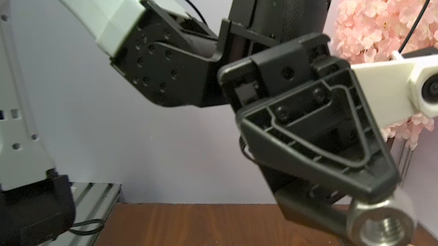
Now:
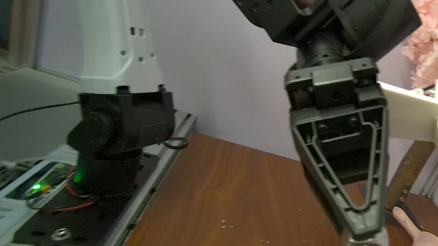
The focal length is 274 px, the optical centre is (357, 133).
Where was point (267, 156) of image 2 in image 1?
[214, 207]
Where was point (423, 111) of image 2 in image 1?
moved
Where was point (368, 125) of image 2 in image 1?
moved
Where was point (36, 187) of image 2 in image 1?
out of view
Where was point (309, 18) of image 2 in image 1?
moved
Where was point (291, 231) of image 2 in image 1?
out of view
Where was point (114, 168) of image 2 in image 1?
out of view
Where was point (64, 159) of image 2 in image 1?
out of view
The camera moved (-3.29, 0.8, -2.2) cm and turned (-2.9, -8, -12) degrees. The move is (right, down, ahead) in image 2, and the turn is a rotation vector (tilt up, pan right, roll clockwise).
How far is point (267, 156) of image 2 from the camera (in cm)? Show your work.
Match in image 1: (214, 207)
Lens distortion: small, but non-square pixels can throw off triangulation
Depth by eye ≈ 73.5 cm
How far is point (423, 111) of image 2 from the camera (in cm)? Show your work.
Match in image 1: it moved, so can't triangulate
Depth by eye ≈ 22.0 cm
